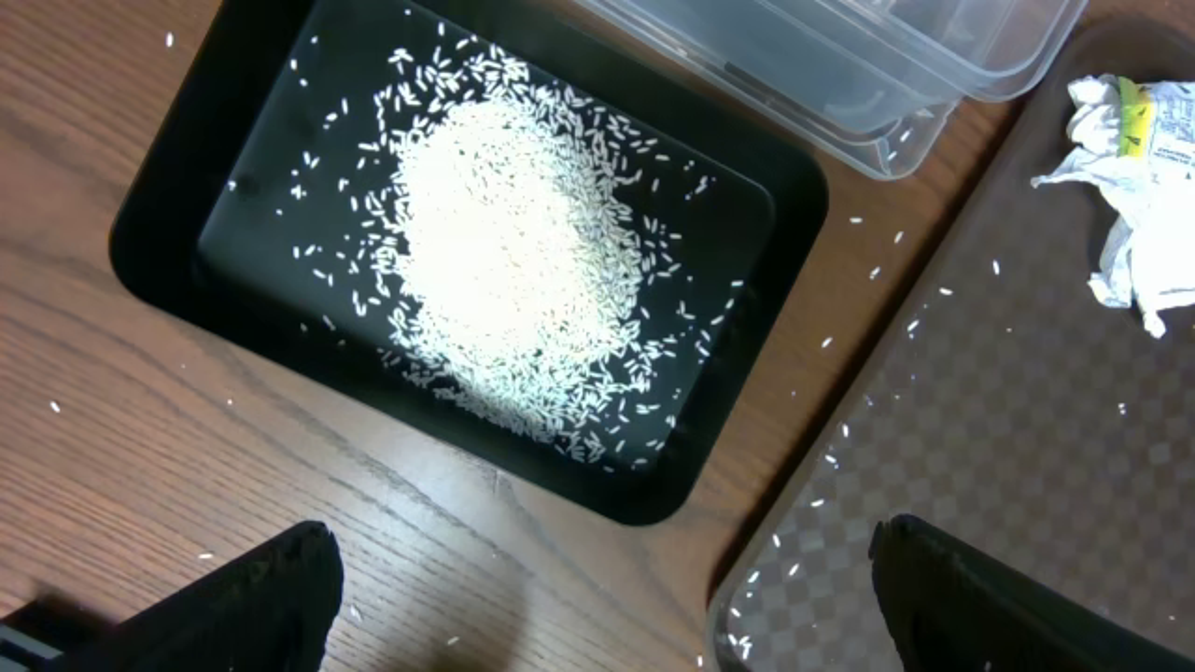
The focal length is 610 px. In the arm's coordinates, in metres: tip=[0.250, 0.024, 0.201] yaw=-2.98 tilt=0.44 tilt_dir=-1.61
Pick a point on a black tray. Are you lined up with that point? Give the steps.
Black tray: at (224, 215)
Where the gripper would land: (561, 396)
Error right in the image ≈ -0.161 m
Error up in the image ≈ 0.087 m
Image right, in the arm's axes = (cos(yaw), sin(yaw)) = (cos(-2.98), sin(-2.98)) = (-0.987, -0.161)
Image up, in the arm's axes = (-sin(yaw), cos(yaw)) = (0.161, -0.987)
Move = error right × image right + error up × image up = -0.161 × (-0.987, -0.161) + 0.087 × (0.161, -0.987) = (0.173, -0.060) m
Goal = tip + move = (0.250, 0.024) + (0.173, -0.060) = (0.423, -0.036) m
Distance to move = √(0.173² + (-0.060)²) = 0.183 m
Lined up (within 0.02 m)? 0.183 ≥ 0.02, so no
